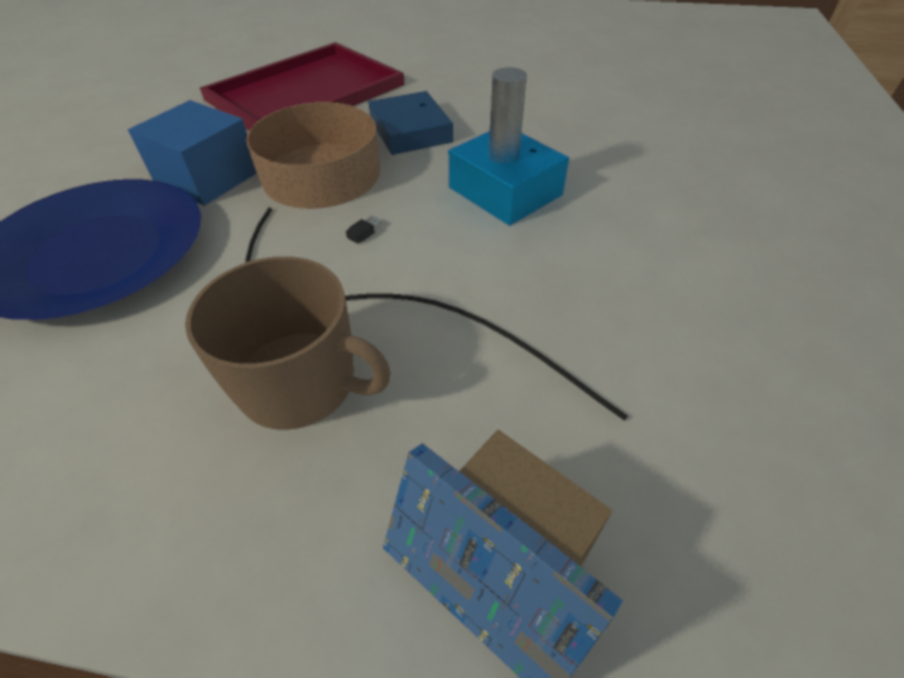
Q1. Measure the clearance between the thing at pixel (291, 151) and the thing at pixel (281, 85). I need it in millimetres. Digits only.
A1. 36

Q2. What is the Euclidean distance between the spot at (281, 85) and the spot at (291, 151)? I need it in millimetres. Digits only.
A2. 164

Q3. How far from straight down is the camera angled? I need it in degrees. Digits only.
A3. 41

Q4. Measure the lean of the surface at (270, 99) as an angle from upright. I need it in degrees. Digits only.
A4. 90

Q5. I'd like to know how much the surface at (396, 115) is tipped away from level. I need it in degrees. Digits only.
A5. 0

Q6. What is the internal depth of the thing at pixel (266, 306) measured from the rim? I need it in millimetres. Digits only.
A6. 65

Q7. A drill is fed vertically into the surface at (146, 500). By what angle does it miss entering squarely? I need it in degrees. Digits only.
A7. 0

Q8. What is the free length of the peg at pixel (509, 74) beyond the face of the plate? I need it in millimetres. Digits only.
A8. 69

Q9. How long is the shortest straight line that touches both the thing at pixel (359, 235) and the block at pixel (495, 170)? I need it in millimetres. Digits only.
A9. 83

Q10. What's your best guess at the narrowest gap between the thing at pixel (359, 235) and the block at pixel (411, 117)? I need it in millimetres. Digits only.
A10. 113

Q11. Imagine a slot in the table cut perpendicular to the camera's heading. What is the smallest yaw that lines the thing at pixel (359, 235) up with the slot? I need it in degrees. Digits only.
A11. 52

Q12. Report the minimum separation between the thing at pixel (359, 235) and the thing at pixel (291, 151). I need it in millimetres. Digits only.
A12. 40

